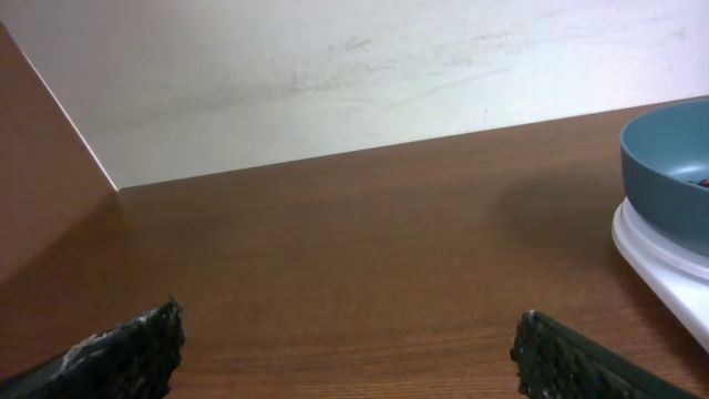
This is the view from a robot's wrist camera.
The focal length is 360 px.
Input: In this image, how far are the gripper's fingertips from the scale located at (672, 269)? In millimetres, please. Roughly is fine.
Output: 286 mm
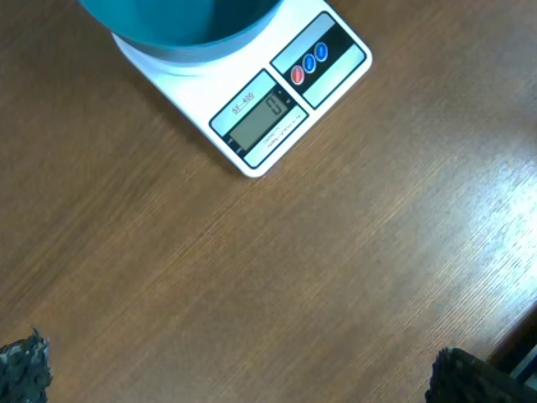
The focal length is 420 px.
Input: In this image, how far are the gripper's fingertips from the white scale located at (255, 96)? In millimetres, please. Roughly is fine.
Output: 287 mm
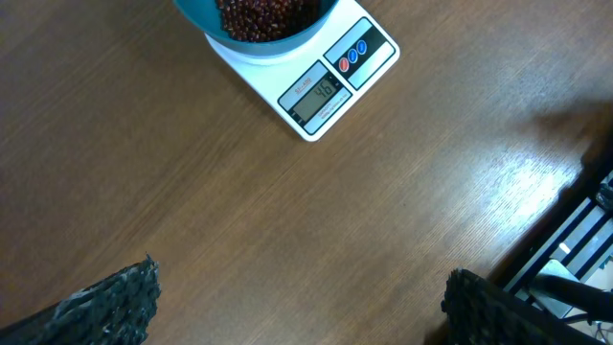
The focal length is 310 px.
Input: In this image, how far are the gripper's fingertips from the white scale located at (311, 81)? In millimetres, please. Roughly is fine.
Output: 287 mm
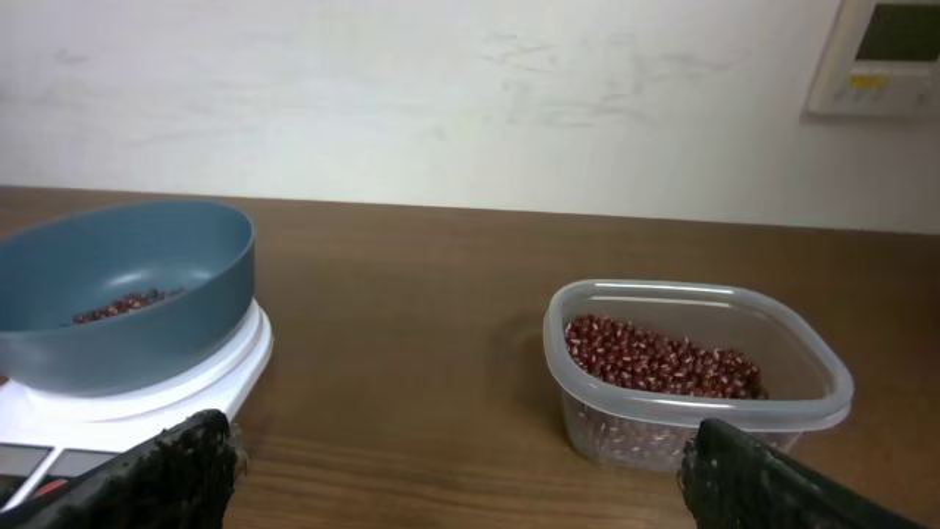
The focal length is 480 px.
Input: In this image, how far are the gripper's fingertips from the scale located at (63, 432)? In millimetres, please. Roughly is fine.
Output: 302 mm
